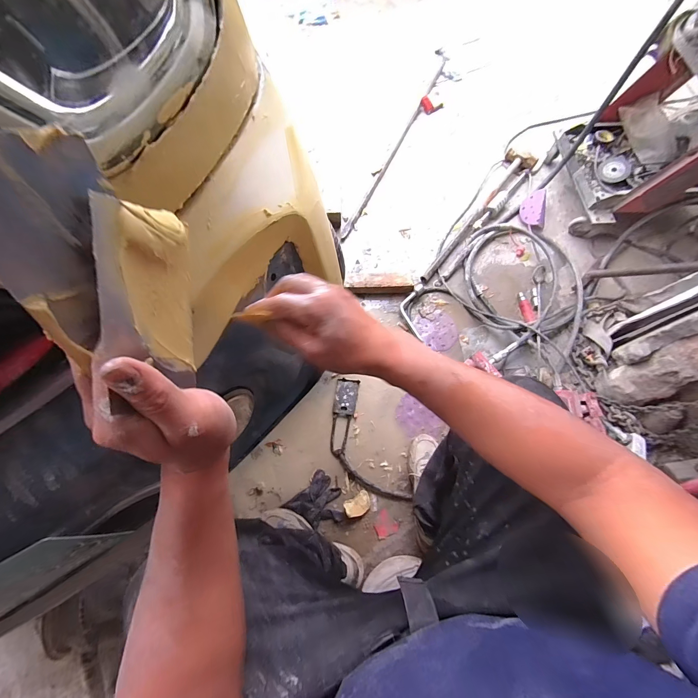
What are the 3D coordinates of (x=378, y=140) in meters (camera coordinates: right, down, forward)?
(0.128, -0.905, 1.366)

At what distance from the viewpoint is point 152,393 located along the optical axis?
0.196 m

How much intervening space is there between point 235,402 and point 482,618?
40.0cm

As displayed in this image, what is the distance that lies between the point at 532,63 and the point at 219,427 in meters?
2.024

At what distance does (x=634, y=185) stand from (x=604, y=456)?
4.163 feet

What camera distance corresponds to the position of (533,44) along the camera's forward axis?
1482 mm

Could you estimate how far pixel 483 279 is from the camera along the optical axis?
1093 millimetres

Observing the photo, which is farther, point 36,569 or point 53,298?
point 36,569

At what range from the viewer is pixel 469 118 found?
1.404m

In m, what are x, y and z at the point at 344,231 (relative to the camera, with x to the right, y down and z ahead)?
(-0.016, -0.429, 1.150)

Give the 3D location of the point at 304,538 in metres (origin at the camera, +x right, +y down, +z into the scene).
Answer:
(-0.089, 0.377, 0.626)

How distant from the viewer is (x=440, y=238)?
3.715 feet

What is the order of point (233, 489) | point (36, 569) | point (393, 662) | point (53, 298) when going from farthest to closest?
1. point (233, 489)
2. point (36, 569)
3. point (393, 662)
4. point (53, 298)

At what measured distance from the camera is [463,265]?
1.081m

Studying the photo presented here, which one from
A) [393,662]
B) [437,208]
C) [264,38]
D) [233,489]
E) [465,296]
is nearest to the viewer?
[393,662]

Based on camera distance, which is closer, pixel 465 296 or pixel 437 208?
pixel 465 296

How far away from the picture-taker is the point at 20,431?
31.5 centimetres

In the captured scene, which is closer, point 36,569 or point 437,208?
point 36,569

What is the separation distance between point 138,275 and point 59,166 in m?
0.064

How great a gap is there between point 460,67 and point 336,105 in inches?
23.87

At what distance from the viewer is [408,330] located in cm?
101.4

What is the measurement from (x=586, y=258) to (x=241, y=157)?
1.214m

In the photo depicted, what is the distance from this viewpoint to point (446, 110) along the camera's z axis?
1417 millimetres
